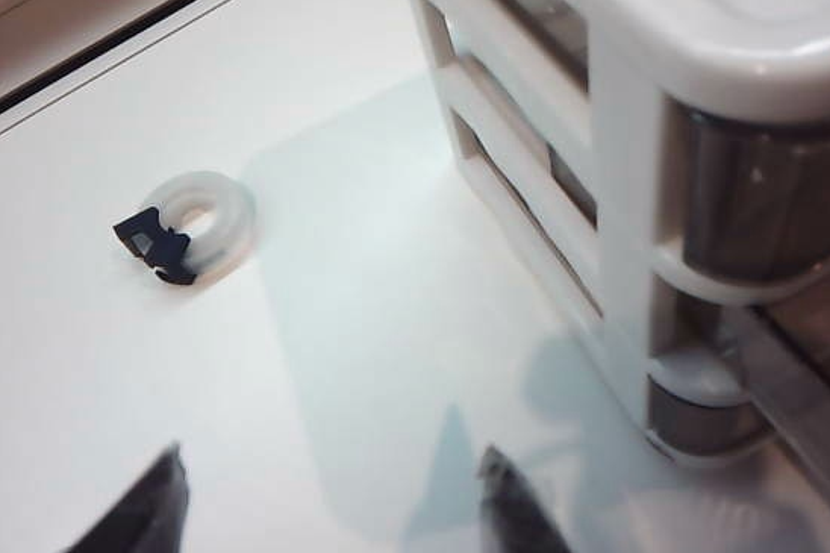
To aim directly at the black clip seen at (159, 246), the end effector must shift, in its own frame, down.
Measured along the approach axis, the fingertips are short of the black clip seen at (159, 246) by 18.2 cm.
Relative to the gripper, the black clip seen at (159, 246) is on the left.
